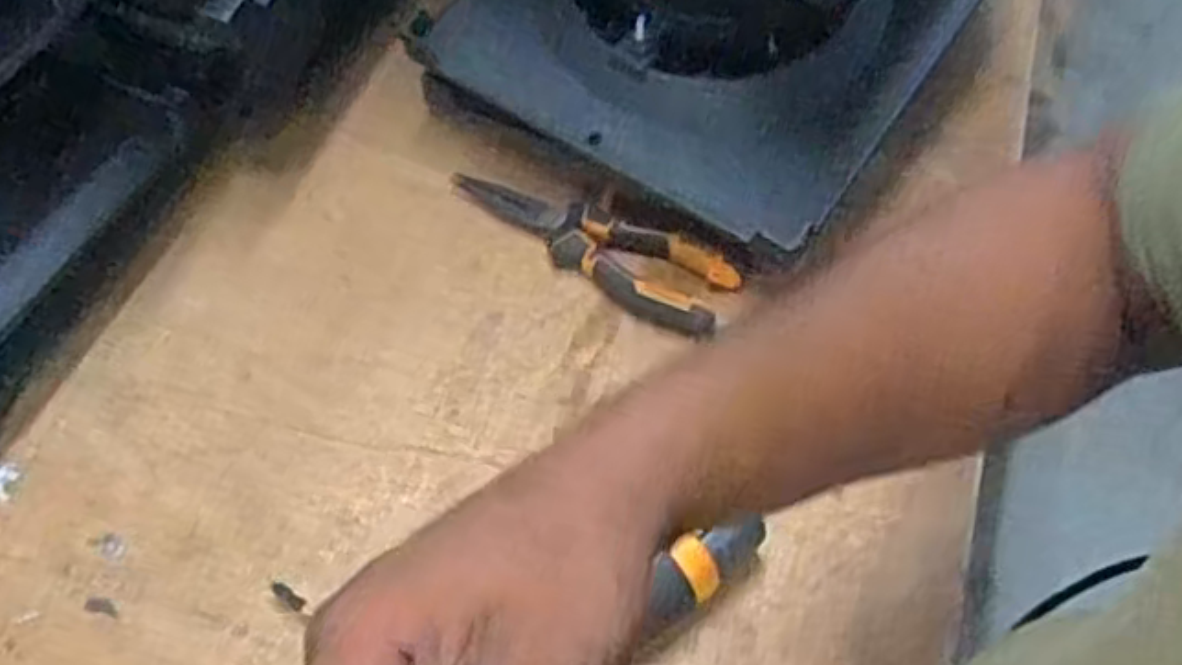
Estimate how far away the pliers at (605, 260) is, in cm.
71.1
